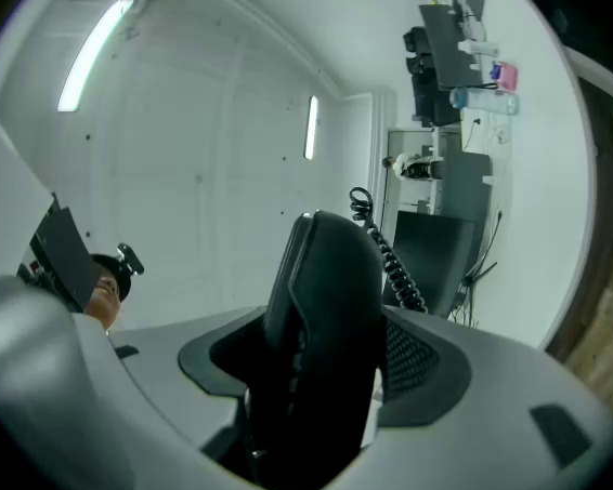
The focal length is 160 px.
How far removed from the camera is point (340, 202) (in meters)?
3.743

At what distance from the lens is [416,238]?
24.36 inches

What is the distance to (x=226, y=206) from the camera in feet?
7.338

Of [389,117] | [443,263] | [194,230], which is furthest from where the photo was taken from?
[389,117]

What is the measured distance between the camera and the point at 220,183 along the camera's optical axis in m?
2.030

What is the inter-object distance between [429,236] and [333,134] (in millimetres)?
3781

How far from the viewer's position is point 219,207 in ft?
7.026

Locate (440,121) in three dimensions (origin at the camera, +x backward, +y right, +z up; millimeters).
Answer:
(-857, 1070, 981)

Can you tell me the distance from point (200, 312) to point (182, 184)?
1848mm

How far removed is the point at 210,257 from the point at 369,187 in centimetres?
317.8

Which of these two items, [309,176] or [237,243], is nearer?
[237,243]

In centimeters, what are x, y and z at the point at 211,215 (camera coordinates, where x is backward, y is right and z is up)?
(-210.1, -132.6, 39.0)

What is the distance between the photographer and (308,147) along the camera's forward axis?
2.434 meters

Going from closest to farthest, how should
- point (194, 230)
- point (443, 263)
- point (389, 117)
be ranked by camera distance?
point (443, 263), point (194, 230), point (389, 117)

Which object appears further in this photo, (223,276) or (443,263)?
(223,276)

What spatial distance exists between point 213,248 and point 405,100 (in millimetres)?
4757

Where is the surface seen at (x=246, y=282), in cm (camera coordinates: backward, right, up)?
(-284.0, -107.4, -68.4)

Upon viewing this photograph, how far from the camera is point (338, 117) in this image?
3139 millimetres

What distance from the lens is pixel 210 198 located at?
79.50 inches

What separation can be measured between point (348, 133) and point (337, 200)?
159.7 centimetres

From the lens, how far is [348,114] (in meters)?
2.985

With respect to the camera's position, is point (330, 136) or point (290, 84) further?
point (330, 136)

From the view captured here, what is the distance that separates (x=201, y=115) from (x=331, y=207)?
3179 mm
